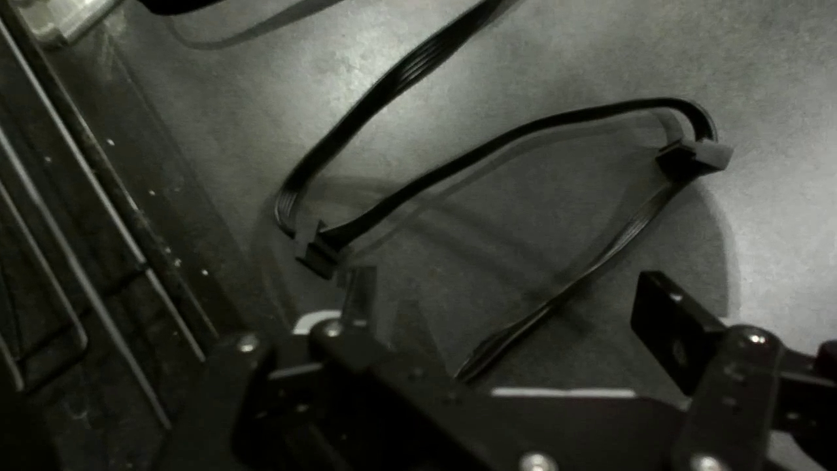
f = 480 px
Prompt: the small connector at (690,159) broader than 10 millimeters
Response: yes

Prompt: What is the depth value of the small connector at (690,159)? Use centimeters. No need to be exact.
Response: 17 centimeters

